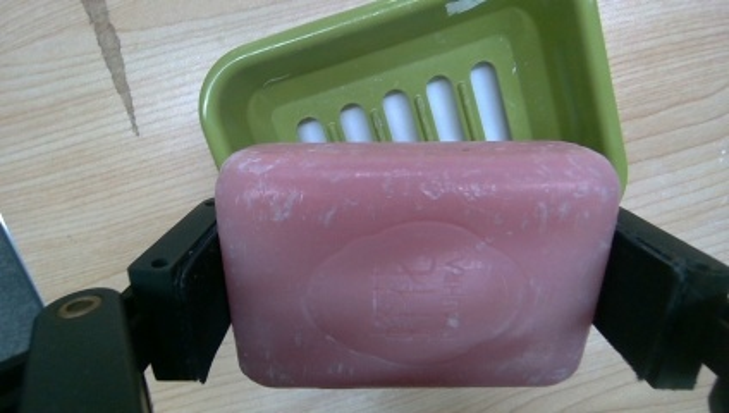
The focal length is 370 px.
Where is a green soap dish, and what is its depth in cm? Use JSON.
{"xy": [551, 69], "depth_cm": 13.4}
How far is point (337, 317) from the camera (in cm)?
7.6
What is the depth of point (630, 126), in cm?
15.5
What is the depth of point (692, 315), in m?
0.063
